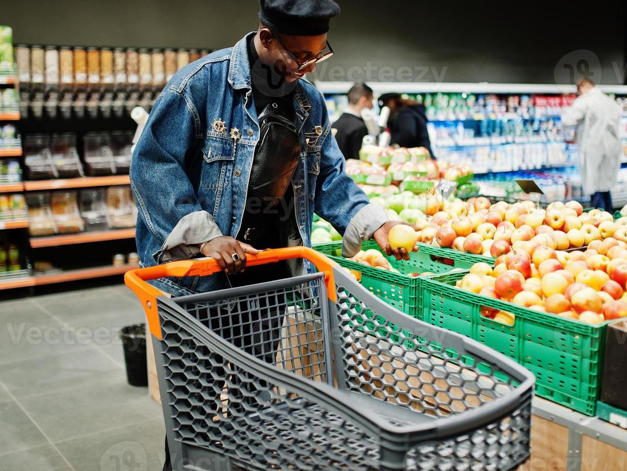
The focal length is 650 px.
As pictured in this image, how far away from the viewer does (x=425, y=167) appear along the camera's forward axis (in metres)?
4.42

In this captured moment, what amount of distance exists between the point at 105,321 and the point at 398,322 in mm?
4089

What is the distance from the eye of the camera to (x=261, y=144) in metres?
1.86

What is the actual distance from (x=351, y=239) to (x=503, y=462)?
36.6 inches

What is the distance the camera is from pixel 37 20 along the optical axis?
618cm

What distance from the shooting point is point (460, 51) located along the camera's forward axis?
30.6 feet

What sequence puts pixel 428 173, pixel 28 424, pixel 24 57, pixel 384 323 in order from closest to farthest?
pixel 384 323 < pixel 28 424 < pixel 428 173 < pixel 24 57

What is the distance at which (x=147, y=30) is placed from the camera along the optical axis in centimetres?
673

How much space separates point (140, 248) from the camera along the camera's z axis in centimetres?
194

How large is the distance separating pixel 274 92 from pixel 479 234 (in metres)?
1.36

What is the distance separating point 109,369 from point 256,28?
4749mm

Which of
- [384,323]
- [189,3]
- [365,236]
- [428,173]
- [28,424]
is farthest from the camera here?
[189,3]

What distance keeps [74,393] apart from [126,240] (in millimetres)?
3381

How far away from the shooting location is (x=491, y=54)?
31.6 ft

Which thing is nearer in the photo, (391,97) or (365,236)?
(365,236)

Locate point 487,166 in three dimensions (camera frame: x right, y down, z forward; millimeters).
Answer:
(2307, -912, 8633)

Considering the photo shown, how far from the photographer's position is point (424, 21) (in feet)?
29.2

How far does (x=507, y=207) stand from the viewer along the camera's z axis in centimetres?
331

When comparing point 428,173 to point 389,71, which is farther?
point 389,71

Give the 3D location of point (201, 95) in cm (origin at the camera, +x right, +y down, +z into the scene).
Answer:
(-31, -39, 180)

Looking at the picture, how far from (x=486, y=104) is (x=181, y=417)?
8.01 meters

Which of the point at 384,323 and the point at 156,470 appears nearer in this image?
the point at 384,323

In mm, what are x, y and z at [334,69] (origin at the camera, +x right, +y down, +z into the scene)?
(256, -2074, 8098)
